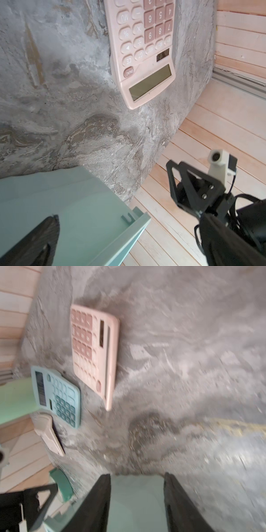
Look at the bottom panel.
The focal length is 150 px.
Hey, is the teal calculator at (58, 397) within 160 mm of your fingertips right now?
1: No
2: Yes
1: No
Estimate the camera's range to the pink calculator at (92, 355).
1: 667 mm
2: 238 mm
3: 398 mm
2: 238 mm
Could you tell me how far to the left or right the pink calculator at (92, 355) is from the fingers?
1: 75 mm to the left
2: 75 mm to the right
1: 75 mm to the left
